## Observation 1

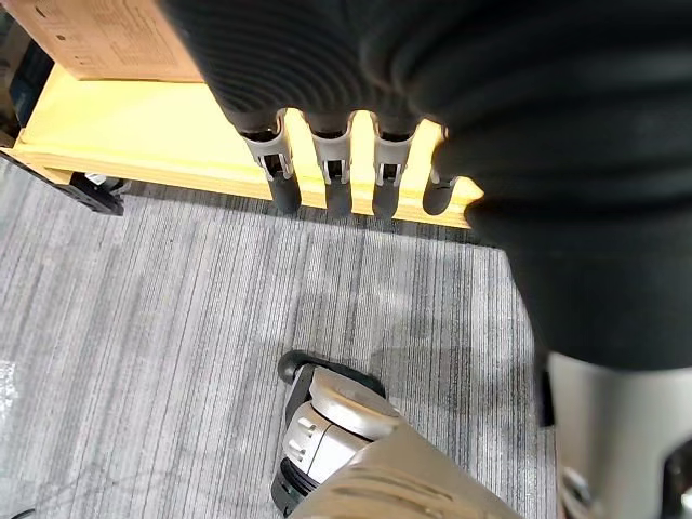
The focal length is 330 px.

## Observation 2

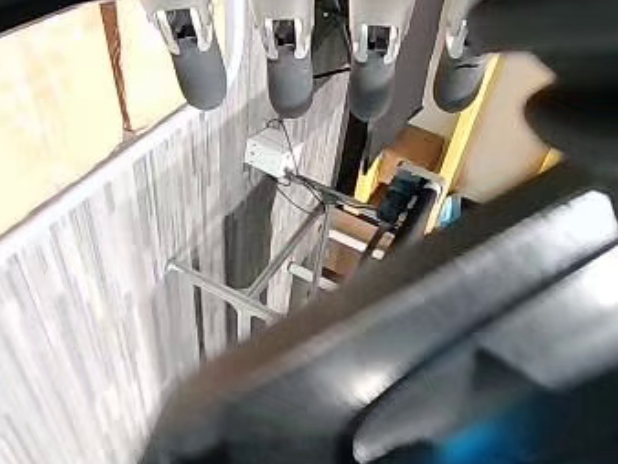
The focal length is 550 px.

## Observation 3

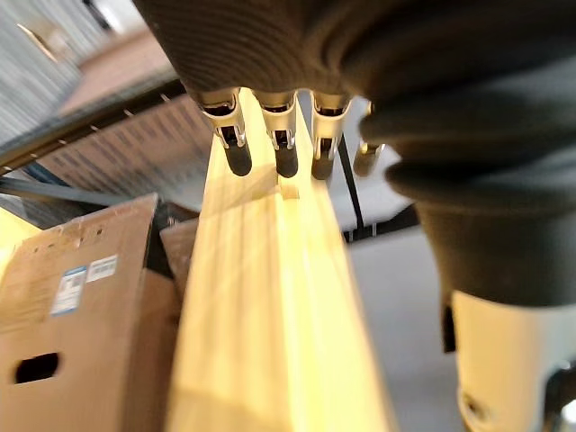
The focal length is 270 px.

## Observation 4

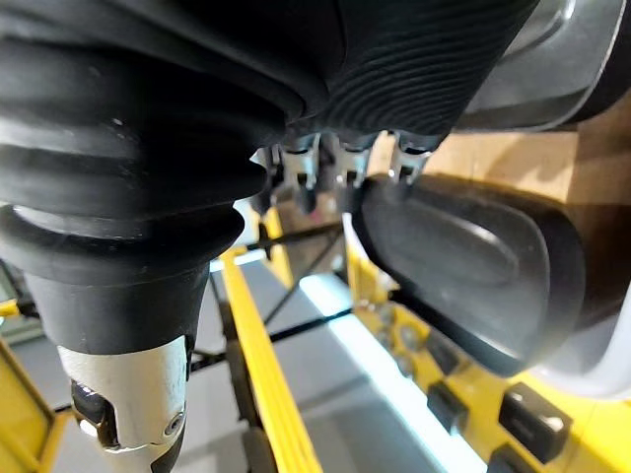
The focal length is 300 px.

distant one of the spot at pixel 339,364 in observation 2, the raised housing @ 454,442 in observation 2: raised housing @ 454,442 in observation 2
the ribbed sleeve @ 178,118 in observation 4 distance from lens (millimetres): 49
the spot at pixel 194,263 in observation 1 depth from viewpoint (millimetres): 629
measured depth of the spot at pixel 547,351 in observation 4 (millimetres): 203
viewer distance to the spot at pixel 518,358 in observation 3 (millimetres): 62
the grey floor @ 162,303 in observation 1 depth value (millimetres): 613
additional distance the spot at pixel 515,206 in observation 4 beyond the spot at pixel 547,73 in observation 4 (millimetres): 41
